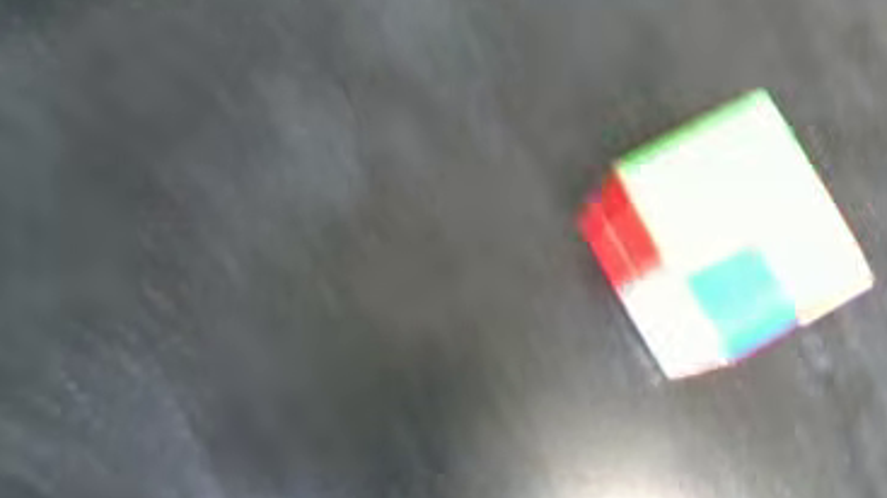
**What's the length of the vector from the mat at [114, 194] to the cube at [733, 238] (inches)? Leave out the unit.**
7.3

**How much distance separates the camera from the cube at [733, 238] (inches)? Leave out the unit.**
8.3

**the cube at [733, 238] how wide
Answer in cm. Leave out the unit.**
6.8

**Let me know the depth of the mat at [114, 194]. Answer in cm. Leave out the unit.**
24.2

